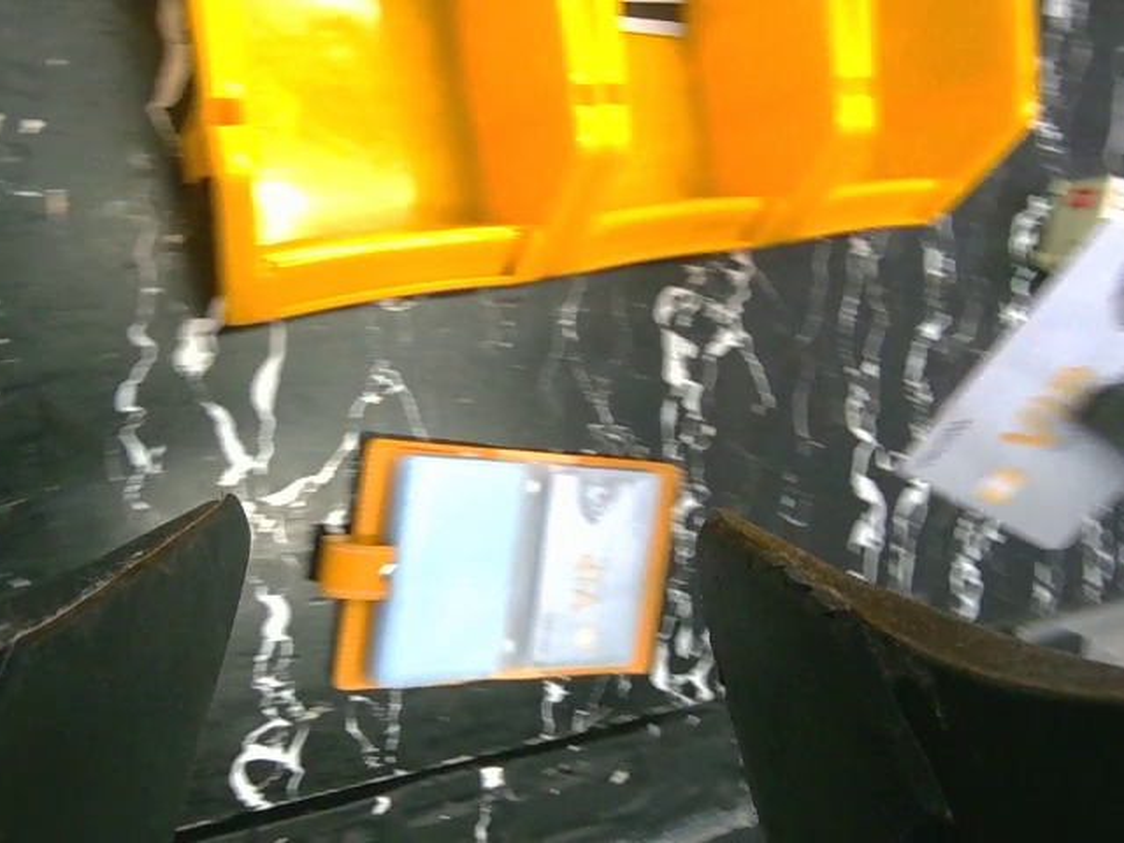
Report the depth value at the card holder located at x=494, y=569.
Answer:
It's roughly 0.32 metres from the lens.
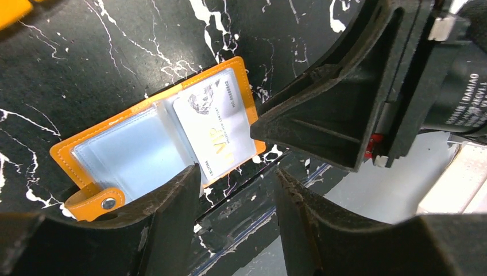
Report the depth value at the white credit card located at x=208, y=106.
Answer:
It's roughly 0.21 metres from the lens.
